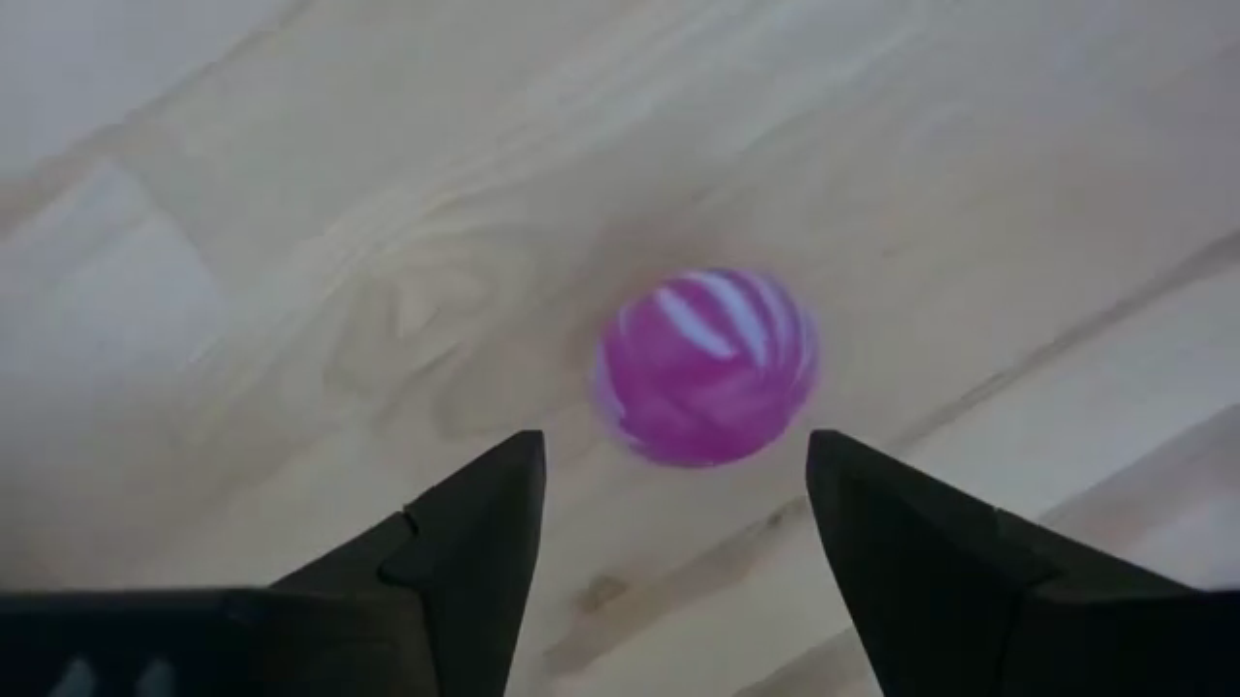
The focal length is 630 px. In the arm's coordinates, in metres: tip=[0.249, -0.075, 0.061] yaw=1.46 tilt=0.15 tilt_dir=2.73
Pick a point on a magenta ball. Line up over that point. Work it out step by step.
Magenta ball: pixel (706, 364)
Where the gripper would land: (666, 417)
Offset right in the picture ≈ 0.009 m
Offset up in the picture ≈ 0.012 m
Picture right, in the arm's axes = (cos(yaw), sin(yaw)) = (cos(1.46), sin(1.46)) = (0.111, 0.994)
Picture up, in the arm's axes = (-sin(yaw), cos(yaw)) = (-0.994, 0.111)
Move = offset right × picture right + offset up × picture up = 0.009 × (0.111, 0.994) + 0.012 × (-0.994, 0.111) = (-0.011, 0.010) m
Goal = tip + move = (0.249, -0.075) + (-0.011, 0.010) = (0.238, -0.065) m
Distance to move = √((-0.011)² + 0.010²) = 0.015 m
Already lined up (within 0.02 m)? 0.015 < 0.02, so yes
